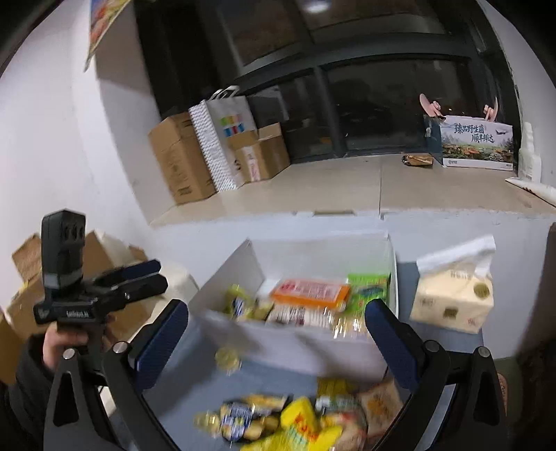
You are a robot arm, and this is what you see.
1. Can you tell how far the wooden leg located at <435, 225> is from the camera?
I don't see the wooden leg anywhere in the frame.
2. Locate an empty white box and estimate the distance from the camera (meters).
I'd need a view that shows the empty white box, and this one doesn't.
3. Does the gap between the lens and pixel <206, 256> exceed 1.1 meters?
No
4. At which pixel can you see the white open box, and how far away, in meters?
<312, 253>, 0.399 meters
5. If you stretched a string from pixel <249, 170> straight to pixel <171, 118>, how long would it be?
The estimated distance from pixel <171, 118> to pixel <249, 170> is 0.401 meters.
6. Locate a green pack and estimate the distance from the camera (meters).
<368, 289>, 0.334 meters
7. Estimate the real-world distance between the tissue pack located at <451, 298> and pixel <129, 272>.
The distance from the tissue pack located at <451, 298> to pixel <129, 272> is 0.435 meters.
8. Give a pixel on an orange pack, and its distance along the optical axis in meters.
<310, 293>, 0.331 meters
